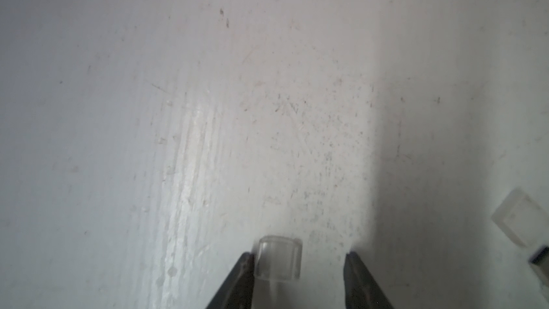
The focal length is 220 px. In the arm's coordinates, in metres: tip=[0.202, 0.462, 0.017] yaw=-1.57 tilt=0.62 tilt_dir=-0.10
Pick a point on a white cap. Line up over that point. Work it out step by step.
White cap: at (520, 219)
Spot straight below the gripper: (300, 260)
Offset right in the image ≈ 0.107 m
Offset up in the image ≈ 0.017 m
Image right, in the arm's axes = (cos(yaw), sin(yaw)) = (cos(-1.57), sin(-1.57)) = (0.001, -1.000)
Image up, in the arm's axes = (-sin(yaw), cos(yaw)) = (1.000, 0.001)
Move = offset right × image right + offset up × image up = 0.107 × (0.001, -1.000) + 0.017 × (1.000, 0.001) = (0.017, -0.107) m
Goal = tip + move = (0.202, 0.462) + (0.017, -0.107) = (0.219, 0.355) m
Length of the move = √(0.017² + (-0.107)²) = 0.108 m
Lined up to begin with (within 0.02 m)? 0.108 ≥ 0.02, so no
